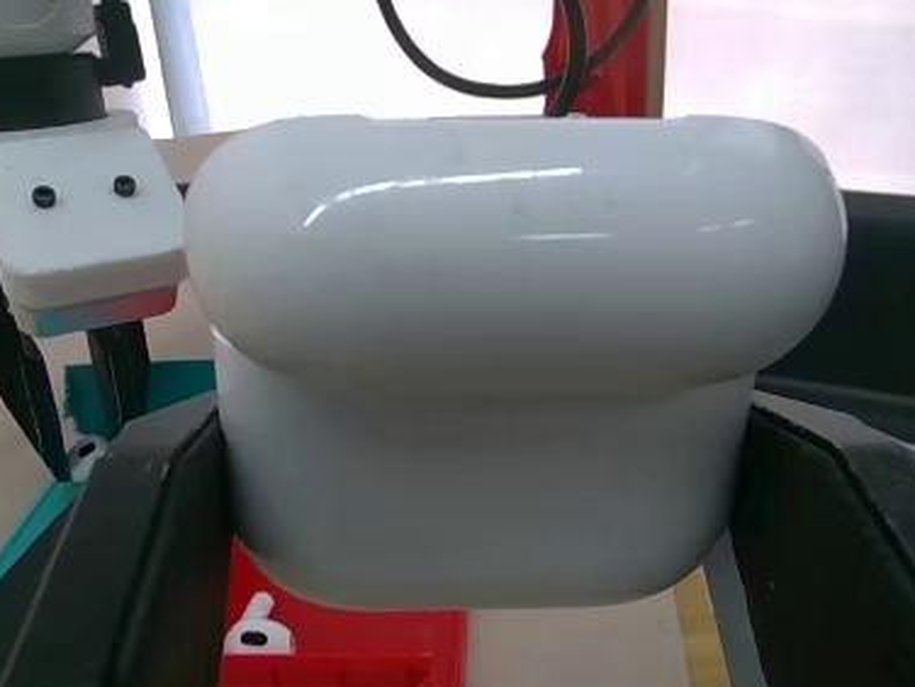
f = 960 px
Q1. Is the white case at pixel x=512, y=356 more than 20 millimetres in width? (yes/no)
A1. yes

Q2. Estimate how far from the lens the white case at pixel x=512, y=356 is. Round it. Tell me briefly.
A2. The depth of the white case at pixel x=512, y=356 is 8 centimetres.

